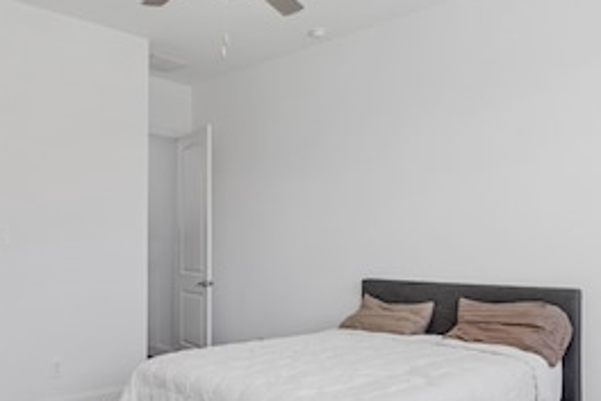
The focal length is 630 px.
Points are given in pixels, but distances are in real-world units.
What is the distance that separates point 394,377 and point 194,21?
3.16 meters

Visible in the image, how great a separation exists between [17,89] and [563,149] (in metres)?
3.63

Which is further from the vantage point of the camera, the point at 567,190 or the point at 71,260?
the point at 71,260

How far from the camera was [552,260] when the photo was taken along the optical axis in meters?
3.78

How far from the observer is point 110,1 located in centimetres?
444

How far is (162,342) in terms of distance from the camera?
6.69 m

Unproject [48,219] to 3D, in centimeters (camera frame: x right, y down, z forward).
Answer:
(-182, 15, 456)

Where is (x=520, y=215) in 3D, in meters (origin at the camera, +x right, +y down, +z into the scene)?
(1.37, 0.10, 3.94)

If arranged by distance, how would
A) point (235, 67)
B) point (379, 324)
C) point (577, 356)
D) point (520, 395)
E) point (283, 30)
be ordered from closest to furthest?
point (520, 395), point (577, 356), point (379, 324), point (283, 30), point (235, 67)

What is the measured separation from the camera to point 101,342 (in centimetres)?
480

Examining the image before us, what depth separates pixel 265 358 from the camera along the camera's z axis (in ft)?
10.3

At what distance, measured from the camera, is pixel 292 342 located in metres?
3.63

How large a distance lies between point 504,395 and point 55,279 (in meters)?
3.23

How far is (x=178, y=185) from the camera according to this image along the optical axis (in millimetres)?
6017

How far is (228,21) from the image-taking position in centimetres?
480

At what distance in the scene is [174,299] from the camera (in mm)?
6391

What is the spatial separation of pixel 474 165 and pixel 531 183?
422mm

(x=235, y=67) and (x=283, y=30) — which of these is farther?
(x=235, y=67)

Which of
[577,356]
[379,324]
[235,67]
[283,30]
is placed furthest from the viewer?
[235,67]

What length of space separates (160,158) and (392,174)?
311 cm

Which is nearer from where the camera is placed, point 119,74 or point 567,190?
point 567,190

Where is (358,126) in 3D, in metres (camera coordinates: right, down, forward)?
(0.45, -0.56, 4.96)

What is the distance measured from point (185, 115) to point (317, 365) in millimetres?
4182
